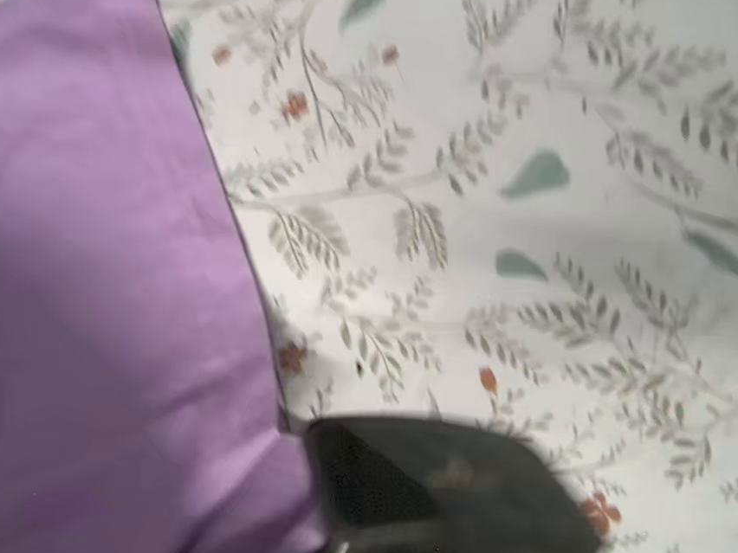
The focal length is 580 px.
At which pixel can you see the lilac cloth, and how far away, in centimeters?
(55,262), 27.4 centimeters

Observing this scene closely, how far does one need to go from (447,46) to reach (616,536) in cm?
21.3

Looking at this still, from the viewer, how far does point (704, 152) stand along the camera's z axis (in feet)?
0.861

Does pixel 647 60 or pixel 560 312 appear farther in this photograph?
pixel 647 60

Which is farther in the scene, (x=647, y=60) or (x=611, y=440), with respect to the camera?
(x=647, y=60)

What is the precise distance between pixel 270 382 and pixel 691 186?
0.198m

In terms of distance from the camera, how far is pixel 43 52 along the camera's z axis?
299 mm

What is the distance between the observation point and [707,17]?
0.905 ft

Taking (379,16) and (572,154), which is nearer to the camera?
(572,154)

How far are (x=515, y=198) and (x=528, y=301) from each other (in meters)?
0.044

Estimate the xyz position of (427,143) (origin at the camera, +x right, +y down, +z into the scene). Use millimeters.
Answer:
(26, -57, 274)

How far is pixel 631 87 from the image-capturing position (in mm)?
272

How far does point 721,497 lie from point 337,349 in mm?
162

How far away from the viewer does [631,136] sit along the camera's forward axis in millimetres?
267

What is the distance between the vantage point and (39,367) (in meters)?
0.263

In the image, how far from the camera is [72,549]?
24.1 cm

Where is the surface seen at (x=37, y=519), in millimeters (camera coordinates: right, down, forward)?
(-148, 101, 247)

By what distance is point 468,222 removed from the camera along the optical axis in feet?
0.867
